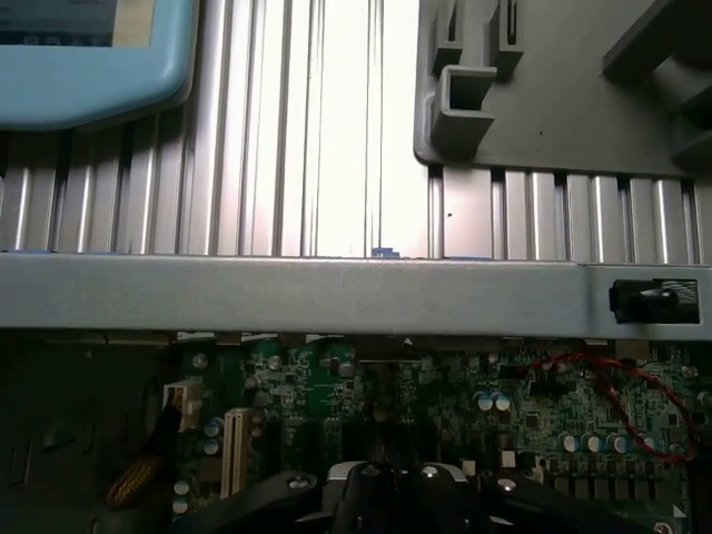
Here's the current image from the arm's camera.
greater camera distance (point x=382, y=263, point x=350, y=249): Point x=350, y=249
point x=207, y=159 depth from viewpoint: 27.7 centimetres
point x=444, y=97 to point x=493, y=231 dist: 8.8 centimetres
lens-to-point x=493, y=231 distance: 27.4 centimetres
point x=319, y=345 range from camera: 24.4 centimetres
